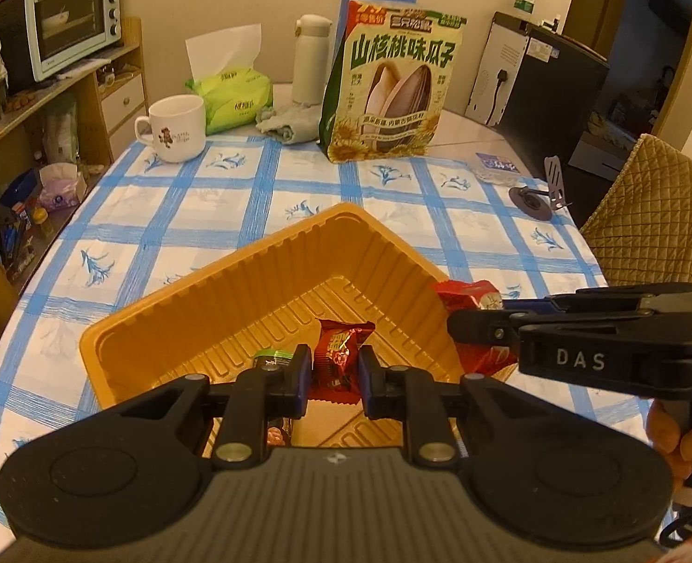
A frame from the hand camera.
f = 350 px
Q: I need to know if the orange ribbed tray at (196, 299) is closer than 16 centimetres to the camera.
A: no
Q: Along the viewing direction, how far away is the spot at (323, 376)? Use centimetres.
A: 14.6 centimetres
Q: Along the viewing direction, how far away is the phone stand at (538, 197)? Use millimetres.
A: 542 millimetres
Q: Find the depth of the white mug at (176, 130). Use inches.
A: 15.7 inches
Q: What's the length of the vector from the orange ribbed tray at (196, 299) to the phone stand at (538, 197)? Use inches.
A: 22.4 inches
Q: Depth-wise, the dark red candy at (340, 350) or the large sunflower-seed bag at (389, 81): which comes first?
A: the dark red candy
